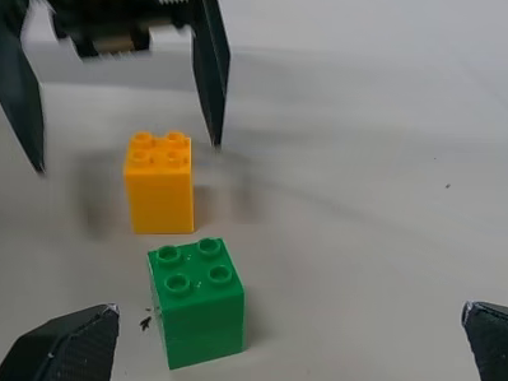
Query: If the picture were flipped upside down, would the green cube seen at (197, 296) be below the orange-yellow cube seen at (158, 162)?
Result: no
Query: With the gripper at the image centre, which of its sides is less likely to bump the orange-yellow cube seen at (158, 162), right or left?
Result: right
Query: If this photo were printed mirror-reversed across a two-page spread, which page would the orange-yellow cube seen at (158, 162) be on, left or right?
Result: right
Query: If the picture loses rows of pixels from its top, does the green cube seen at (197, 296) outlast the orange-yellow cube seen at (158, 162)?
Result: yes
